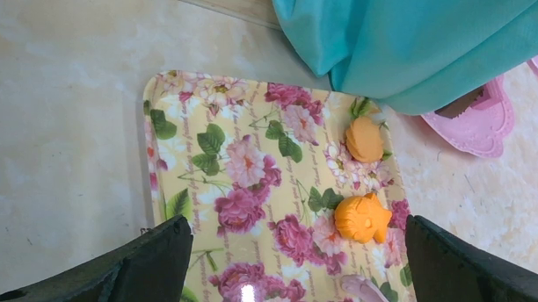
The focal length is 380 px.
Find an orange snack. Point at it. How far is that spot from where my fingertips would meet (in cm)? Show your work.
Where the fingertips would meet: at (297, 225), depth ≈ 14.9 cm
Orange snack: at (361, 215), depth ≈ 28.4 cm
Forward = object depth − fingertip depth = 28.4 − 14.9 = 13.5 cm
Right of the fingertips ≈ 4.8 cm
Down from the fingertips ≈ 1.1 cm
Straight-line distance = √(forward² + right² + down²) = √(13.5² + 4.8² + 1.1²) = 14.4 cm
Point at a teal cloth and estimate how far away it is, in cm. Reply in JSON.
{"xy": [413, 31], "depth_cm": 22.3}
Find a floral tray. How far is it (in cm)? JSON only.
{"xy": [253, 167], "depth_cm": 26.5}
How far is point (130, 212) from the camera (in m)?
0.214
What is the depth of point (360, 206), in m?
0.284
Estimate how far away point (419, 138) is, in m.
0.399
